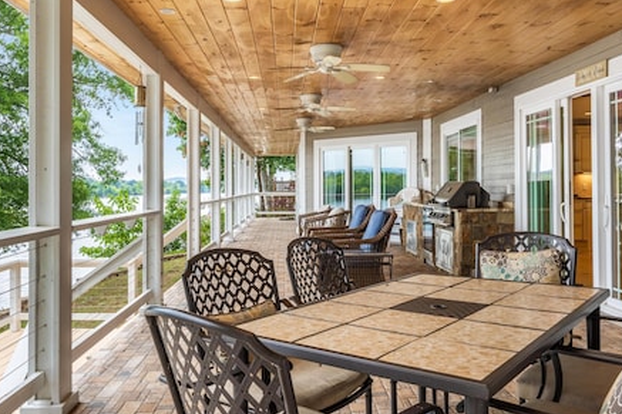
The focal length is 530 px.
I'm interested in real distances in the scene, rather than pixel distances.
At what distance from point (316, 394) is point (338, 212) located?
6.39 meters

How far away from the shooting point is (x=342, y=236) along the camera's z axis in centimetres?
651

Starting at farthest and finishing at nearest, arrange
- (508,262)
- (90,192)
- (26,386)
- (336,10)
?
(90,192) → (336,10) → (508,262) → (26,386)

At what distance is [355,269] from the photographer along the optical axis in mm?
5486

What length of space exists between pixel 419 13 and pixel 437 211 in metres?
3.99

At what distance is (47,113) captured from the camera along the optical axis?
9.12ft

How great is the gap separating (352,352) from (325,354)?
8 cm

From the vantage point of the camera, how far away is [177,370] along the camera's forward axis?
4.69 feet

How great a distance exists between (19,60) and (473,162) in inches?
258

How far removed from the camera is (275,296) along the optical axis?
2695mm

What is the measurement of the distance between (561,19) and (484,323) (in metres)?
3.41

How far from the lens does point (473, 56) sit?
5.58 m

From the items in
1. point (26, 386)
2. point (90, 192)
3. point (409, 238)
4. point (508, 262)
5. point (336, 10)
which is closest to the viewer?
point (26, 386)

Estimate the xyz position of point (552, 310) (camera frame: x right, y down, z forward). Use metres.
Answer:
(0.95, 0.41, 2.13)

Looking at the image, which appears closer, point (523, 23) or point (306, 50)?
point (523, 23)

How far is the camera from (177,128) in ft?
55.8

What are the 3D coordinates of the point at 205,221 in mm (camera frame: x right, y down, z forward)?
(-2881, 375, 14392)

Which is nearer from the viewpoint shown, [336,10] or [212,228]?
[336,10]

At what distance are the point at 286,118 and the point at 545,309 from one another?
8.93 metres

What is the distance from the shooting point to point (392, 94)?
797 cm

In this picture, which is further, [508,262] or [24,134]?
[24,134]

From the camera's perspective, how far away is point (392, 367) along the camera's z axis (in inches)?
57.9

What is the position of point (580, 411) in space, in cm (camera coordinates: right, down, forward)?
(93, 70, 189)
